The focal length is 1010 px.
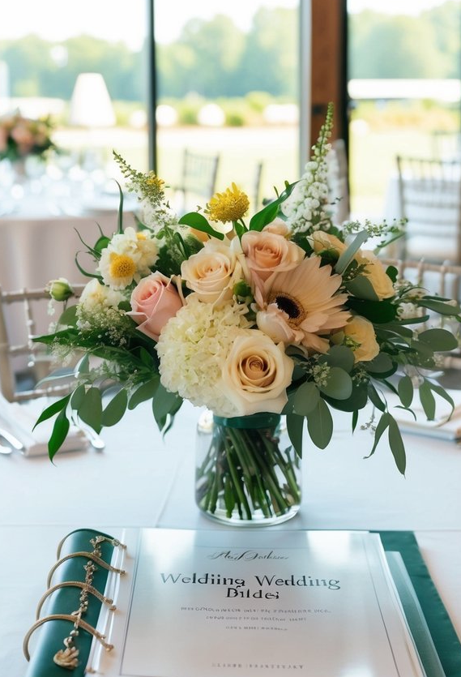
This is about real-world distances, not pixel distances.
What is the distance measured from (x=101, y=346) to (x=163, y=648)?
0.40m

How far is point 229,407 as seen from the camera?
1149mm

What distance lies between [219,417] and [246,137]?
20.3 feet

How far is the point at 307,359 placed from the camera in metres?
1.18

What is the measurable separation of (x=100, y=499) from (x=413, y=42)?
648 cm

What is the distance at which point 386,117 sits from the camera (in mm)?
7293

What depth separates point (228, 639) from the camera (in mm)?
988

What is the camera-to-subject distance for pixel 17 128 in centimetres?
486

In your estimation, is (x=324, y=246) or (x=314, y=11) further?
(x=314, y=11)

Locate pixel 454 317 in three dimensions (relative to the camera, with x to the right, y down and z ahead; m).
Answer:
(0.30, -0.03, 1.37)

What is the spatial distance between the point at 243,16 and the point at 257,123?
29.3 inches

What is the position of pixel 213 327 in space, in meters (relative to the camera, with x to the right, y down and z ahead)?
(-0.02, -0.01, 1.14)

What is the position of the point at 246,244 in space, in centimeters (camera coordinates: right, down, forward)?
(2, -11, 116)

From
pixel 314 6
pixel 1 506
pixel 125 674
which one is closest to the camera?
pixel 125 674

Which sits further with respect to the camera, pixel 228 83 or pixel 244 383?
pixel 228 83

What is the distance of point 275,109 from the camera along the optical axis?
23.7 ft

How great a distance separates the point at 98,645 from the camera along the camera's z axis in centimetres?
96

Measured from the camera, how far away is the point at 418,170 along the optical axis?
22.7 feet

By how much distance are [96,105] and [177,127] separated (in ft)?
2.06

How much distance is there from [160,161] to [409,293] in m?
5.88

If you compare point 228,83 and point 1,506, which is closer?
point 1,506

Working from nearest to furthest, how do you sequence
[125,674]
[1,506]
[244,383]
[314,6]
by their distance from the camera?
[125,674], [244,383], [1,506], [314,6]

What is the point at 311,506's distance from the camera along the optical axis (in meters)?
1.41
